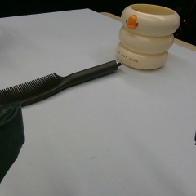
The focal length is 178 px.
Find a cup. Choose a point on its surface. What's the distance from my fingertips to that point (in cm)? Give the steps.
Where the fingertips would meet: pixel (108, 108), depth ≈ 11.2 cm
Cup: pixel (148, 36), depth ≈ 29.8 cm
Forward = object depth - fingertip depth = 29.8 - 11.2 = 18.6 cm
Right of the fingertips ≈ 8.2 cm
Down from the fingertips ≈ -11.0 cm
Distance = √(forward² + right² + down²) = √(18.6² + 8.2² + (-11.0)²) = 23.1 cm
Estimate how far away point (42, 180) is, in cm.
16.3
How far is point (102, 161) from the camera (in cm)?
18.3
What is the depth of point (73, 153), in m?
0.19
